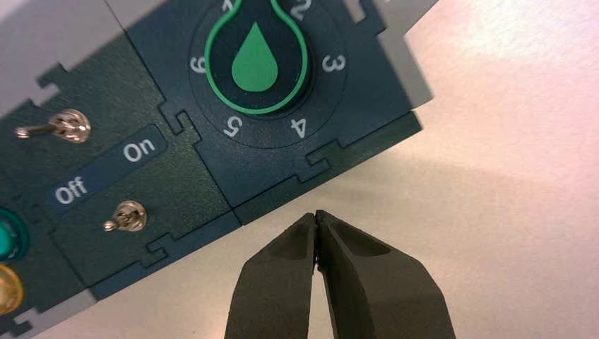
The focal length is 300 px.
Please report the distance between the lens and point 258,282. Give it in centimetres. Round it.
7

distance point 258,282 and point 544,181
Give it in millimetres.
232

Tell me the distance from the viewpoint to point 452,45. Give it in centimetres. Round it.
20

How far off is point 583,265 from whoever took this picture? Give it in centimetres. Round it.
22

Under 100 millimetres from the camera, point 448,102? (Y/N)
N

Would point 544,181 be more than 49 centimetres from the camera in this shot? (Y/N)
N

